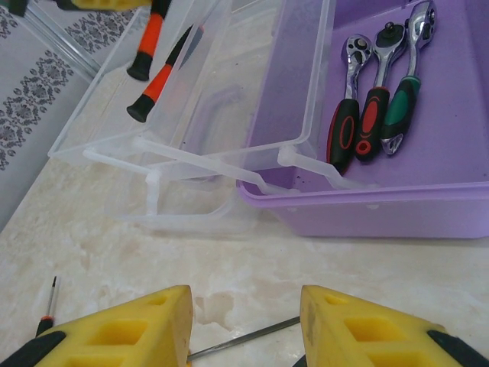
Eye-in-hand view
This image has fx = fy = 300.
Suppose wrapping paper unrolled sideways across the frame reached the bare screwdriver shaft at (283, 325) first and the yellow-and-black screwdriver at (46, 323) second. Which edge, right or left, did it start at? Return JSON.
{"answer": "right"}
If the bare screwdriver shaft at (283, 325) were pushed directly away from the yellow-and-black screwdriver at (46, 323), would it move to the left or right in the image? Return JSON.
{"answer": "right"}
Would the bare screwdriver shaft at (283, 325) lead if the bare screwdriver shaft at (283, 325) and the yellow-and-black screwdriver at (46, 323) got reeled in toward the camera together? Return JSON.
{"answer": "yes"}
